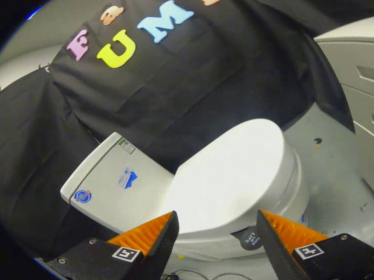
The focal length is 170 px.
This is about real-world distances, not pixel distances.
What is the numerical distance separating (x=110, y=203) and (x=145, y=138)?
32.74 inches

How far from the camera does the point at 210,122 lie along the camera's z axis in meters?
1.112

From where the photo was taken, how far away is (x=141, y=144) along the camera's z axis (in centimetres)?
124.3

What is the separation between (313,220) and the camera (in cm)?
38.9

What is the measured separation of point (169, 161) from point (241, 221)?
109.4 centimetres

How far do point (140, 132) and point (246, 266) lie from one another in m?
1.148

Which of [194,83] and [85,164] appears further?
[194,83]

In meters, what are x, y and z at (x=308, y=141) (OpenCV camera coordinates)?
(0.673, 0.005, 0.748)

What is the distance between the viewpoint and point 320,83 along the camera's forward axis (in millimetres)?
717

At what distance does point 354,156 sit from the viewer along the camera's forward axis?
43.4 cm

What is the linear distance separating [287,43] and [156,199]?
1.244 metres

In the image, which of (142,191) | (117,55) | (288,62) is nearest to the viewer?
(142,191)

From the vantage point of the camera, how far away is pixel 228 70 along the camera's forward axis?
0.957 m

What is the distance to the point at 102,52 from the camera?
1.065 m

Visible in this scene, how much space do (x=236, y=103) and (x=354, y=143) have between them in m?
0.770

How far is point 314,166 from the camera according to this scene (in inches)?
23.17

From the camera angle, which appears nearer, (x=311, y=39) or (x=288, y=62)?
(x=311, y=39)

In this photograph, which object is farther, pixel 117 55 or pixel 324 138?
pixel 117 55

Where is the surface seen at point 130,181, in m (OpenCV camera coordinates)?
(-0.196, 0.156, 0.524)

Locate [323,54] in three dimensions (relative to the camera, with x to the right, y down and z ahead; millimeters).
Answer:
(707, -564, 557)

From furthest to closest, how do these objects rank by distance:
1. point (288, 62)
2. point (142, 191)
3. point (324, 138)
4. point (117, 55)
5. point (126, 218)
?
point (117, 55) > point (288, 62) > point (324, 138) > point (142, 191) > point (126, 218)

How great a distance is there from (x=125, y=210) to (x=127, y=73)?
1.057 metres

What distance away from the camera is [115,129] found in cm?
121.3
